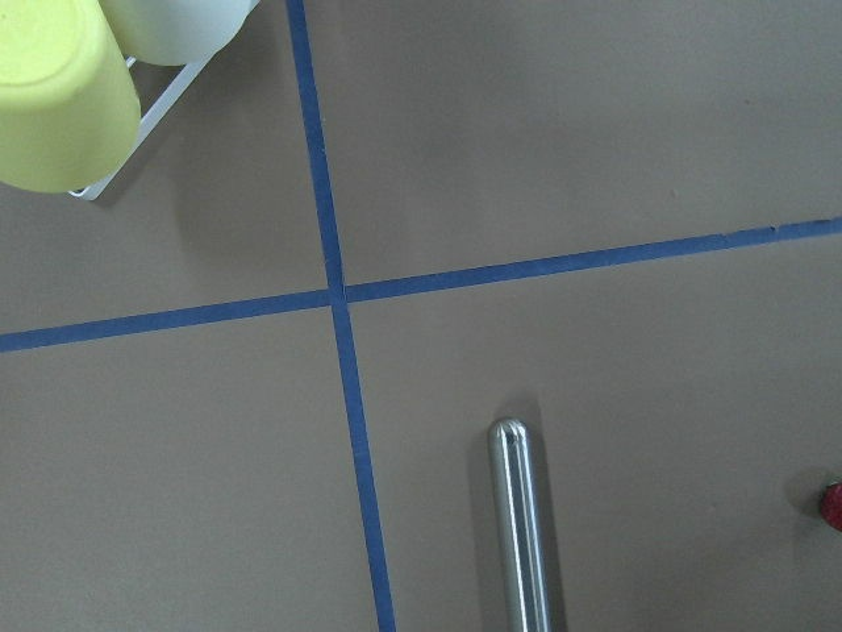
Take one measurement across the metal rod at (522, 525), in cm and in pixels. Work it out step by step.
Real size ≈ 2.2 cm
Edges: (499, 528), (537, 524)
Apparent size = √((537 - 499)² + (528 - 524)²) = 38 px
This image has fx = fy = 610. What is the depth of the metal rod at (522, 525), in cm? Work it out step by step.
Distance from the camera = focal length × real size / apparent size = 610 × 2.2 / 38 = 35.3 cm
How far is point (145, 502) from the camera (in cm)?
34.8
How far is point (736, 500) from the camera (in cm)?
37.2
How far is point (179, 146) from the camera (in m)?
0.344
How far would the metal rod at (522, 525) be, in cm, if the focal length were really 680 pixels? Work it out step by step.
Distance from the camera = focal length × real size / apparent size = 680 × 2.2 / 38 = 39.4 cm
